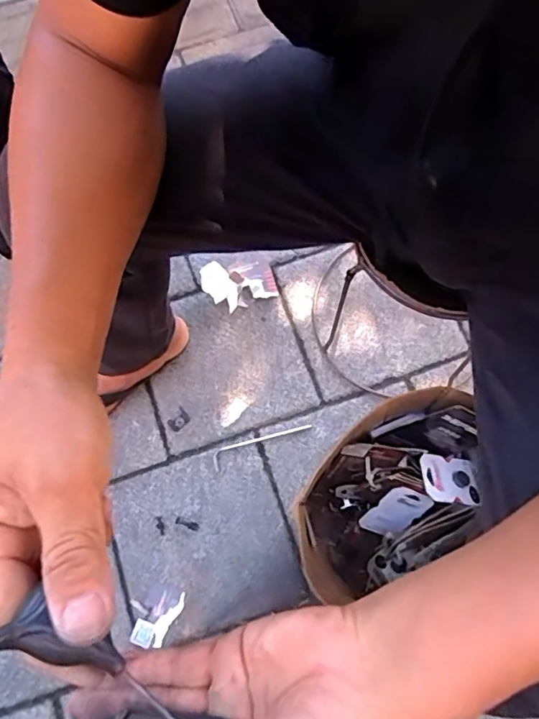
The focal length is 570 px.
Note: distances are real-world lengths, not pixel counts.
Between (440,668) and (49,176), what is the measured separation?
0.340 meters

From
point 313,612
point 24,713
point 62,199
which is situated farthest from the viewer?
point 24,713

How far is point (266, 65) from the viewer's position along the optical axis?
0.474m

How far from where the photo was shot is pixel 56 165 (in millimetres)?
340

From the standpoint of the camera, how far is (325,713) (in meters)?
0.256

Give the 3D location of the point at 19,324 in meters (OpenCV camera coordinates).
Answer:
(-0.134, -0.019, 0.303)

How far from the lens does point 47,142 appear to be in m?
0.342

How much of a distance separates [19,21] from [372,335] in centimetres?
97.4

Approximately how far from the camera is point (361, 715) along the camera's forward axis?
0.255m

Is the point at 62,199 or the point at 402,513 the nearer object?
the point at 62,199

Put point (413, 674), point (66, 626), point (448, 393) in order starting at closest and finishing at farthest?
point (66, 626) < point (413, 674) < point (448, 393)

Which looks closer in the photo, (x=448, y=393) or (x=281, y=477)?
(x=448, y=393)

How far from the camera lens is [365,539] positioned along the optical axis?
0.784 m

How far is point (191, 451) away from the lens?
2.844ft

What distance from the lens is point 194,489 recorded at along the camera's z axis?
847mm

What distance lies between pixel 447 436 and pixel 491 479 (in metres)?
0.330

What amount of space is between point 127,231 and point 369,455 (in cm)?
46.0

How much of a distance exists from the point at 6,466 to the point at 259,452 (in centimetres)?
61.4

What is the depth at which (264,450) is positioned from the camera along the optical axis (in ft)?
2.825

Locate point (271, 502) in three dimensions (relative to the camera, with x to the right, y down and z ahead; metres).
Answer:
(0.003, 0.212, 0.836)

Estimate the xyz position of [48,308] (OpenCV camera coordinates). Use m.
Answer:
(-0.122, -0.028, 0.312)

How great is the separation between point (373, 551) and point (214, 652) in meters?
0.501

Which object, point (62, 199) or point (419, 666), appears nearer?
point (419, 666)
